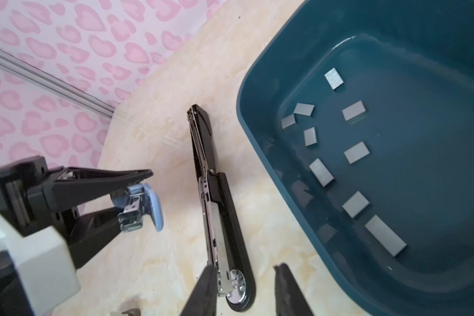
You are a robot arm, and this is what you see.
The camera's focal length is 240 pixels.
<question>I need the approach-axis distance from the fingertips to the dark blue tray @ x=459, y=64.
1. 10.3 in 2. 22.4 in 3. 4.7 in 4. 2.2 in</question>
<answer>3.</answer>
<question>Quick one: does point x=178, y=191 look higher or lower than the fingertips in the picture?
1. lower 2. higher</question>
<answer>2.</answer>
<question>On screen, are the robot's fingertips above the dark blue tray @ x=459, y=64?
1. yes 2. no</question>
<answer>2.</answer>
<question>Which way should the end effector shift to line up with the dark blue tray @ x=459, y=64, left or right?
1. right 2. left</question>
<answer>1.</answer>
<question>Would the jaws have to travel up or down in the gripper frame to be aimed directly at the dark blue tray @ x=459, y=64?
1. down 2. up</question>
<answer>2.</answer>
